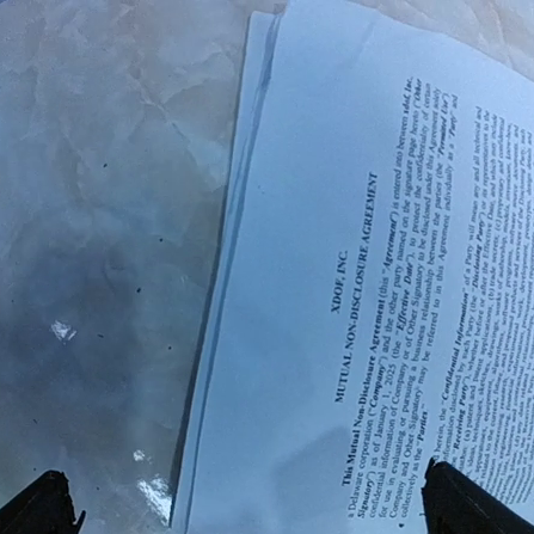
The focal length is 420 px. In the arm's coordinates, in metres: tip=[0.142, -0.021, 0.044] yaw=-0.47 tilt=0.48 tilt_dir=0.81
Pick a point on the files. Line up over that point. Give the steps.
Files: pixel (396, 274)
Going straight down, the gripper lands at: (229, 446)
Offset right in the image ~ 0.059 m
Offset up in the image ~ 0.054 m
Image right, in the arm's axes = (cos(yaw), sin(yaw)) = (cos(-0.47), sin(-0.47)) = (0.892, -0.453)
Image up, in the arm's axes = (-sin(yaw), cos(yaw)) = (0.453, 0.892)
Move = offset right * image right + offset up * image up = 0.059 * (0.892, -0.453) + 0.054 * (0.453, 0.892) = (0.077, 0.021) m
New position = tip + move = (0.142, -0.021) + (0.077, 0.021) = (0.219, 0.000) m
Length of the move = sqrt(0.077**2 + 0.021**2) = 0.080 m
Lined up to begin with (within 0.02 m)? 0.080 >= 0.02, so no
